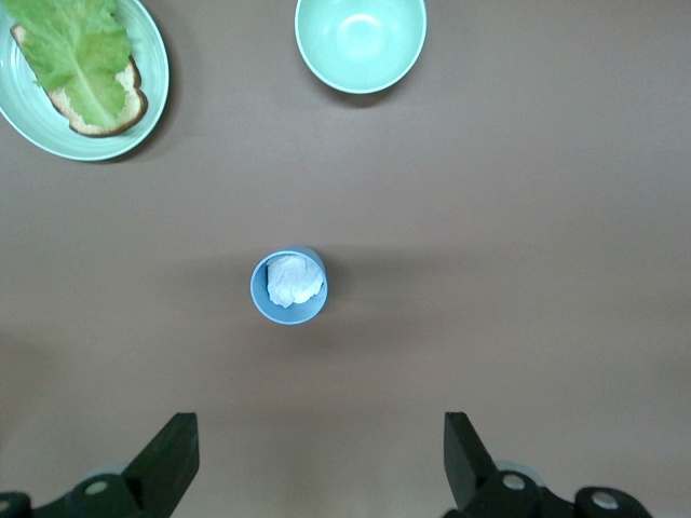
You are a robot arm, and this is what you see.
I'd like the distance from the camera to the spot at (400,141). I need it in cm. 50.2 centimetres.
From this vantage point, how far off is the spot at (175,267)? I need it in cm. 52.7 centimetres.
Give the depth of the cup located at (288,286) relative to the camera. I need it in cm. 48.4 centimetres.
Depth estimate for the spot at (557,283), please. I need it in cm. 54.4 centimetres.
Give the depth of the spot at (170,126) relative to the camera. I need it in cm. 49.2 centimetres.
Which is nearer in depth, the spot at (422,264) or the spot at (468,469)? The spot at (468,469).
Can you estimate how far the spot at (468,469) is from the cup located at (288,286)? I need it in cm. 38.2 centimetres.
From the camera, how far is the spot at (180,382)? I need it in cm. 56.1 centimetres.
